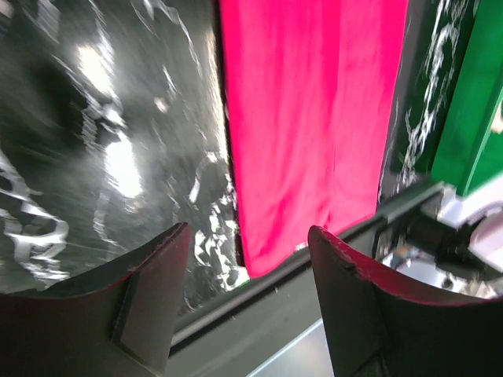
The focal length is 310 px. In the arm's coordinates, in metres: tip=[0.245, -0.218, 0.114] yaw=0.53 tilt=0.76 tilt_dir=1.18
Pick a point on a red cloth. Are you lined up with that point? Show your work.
Red cloth: at (311, 64)
Spot straight below the gripper: (165, 169)
Gap right in the image: about 0.137 m
Gap up in the image: about 0.069 m
Image right, in the arm's axes = (cos(yaw), sin(yaw)) = (cos(0.53), sin(0.53)) = (0.863, 0.506)
Image up, in the arm's axes = (-sin(yaw), cos(yaw)) = (-0.506, 0.863)
Move = gap right * image right + gap up * image up = 0.137 * (0.863, 0.506) + 0.069 * (-0.506, 0.863) = (0.083, 0.129) m
Target = tip + move = (0.245, -0.218) + (0.083, 0.129) = (0.328, -0.089) m
Length of the move = sqrt(0.083^2 + 0.129^2) = 0.153 m
Lined up (within 0.02 m)? 0.153 >= 0.02, so no
